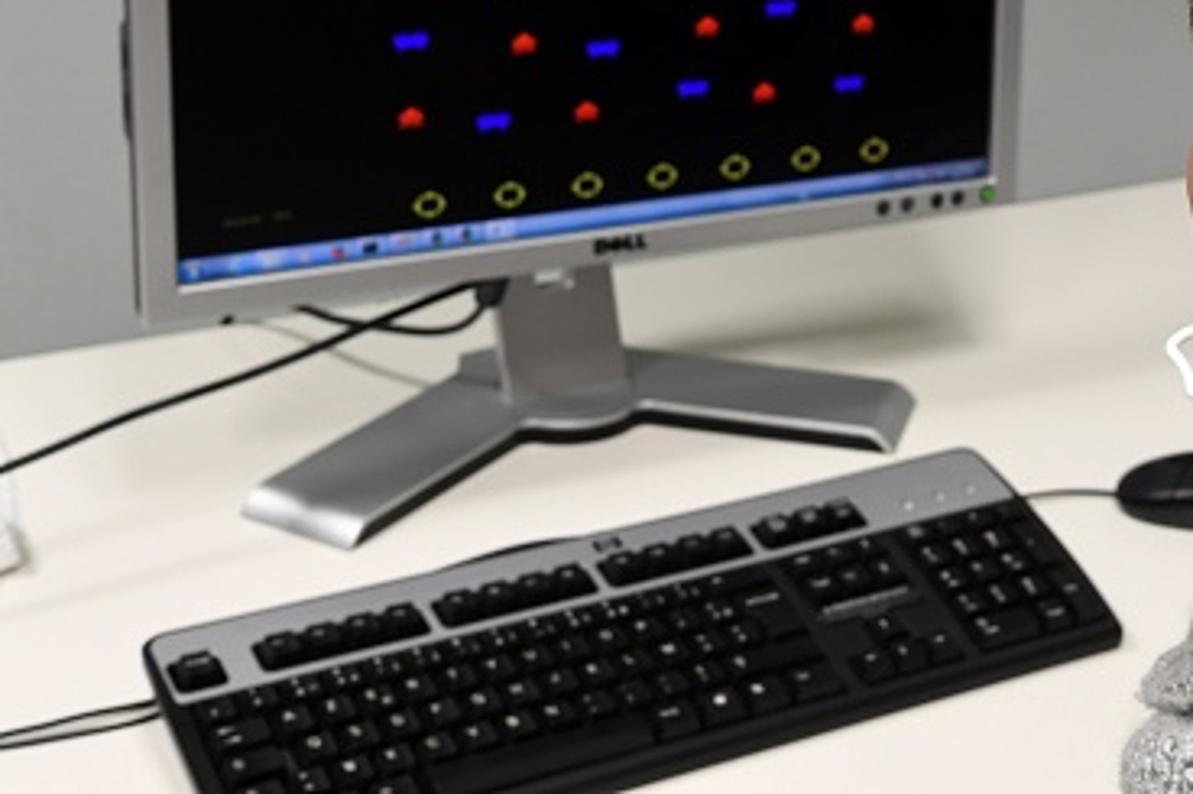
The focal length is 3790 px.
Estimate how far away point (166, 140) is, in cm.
173.1
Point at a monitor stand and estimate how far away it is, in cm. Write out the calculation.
Position in the image: (562, 403)
Opposite edges: (251, 494), (906, 390)
Apparent size = √((906 − 251)² + (494 − 390)²) = 663 px
Physical size ≈ 32.6 cm
Depth = focal length × physical size ÷ apparent size = 3790 × 32.6 ÷ 663 = 186.4 cm
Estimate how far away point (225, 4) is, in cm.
173.0
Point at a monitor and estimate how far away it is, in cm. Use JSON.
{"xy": [562, 11], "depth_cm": 180.6}
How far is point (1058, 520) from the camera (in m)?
1.79
